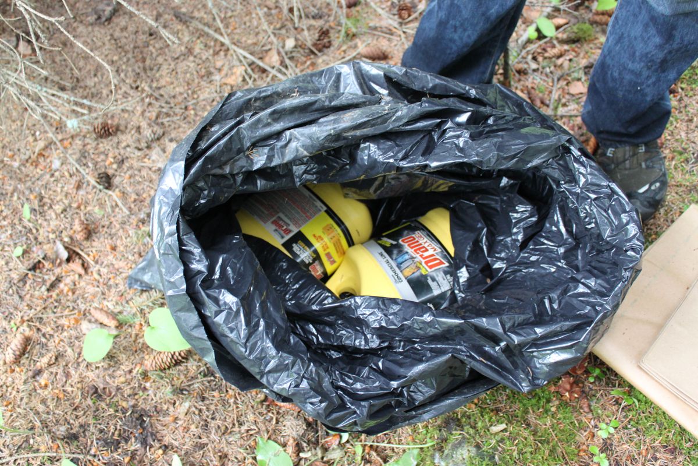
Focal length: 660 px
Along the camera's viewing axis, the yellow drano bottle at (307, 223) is 39 inches out.
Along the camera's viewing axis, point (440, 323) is 34 inches out.
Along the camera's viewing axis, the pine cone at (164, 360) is 39 inches out.
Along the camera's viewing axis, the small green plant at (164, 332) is 38 inches out.
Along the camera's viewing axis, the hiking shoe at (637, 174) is 42 inches out.
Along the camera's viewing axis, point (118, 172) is 45 inches out.
